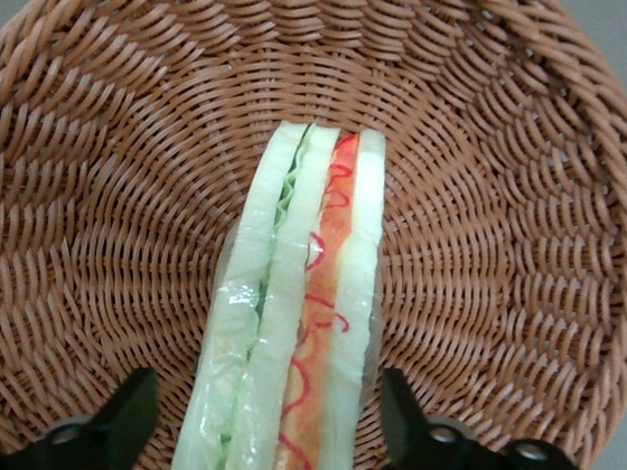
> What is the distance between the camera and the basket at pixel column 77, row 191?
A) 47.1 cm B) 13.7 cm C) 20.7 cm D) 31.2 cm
C
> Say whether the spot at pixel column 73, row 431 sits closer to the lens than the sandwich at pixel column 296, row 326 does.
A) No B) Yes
B
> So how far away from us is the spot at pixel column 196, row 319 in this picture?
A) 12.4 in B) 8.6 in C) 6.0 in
B
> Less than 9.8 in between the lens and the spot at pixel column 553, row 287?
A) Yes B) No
A
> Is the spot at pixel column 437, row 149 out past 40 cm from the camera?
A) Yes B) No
B
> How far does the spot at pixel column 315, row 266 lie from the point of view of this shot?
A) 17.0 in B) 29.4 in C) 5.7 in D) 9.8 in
C
